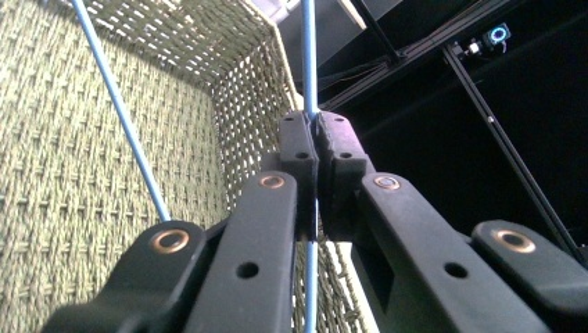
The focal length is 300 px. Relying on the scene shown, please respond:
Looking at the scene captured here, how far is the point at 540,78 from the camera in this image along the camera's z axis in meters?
1.156

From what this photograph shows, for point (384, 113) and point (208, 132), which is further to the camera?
point (384, 113)

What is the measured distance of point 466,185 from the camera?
1.241 metres

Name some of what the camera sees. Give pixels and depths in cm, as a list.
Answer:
- basket (104, 208): 20.8 cm

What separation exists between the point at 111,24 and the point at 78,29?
30 millimetres

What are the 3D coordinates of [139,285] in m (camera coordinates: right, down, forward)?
(-0.027, 0.020, 0.051)

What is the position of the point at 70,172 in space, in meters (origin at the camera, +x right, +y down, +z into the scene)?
(-0.150, 0.004, 0.200)

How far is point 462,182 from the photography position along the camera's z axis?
4.112 feet

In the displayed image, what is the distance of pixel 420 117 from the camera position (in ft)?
4.624

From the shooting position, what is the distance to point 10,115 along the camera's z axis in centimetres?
18.8

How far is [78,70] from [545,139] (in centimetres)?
141.5

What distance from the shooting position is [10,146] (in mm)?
180

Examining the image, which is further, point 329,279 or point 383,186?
point 329,279

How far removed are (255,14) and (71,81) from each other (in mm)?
179

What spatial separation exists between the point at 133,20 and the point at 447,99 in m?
1.370

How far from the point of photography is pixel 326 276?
8.44 inches

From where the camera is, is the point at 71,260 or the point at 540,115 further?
the point at 540,115

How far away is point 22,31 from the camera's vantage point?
21.9 cm
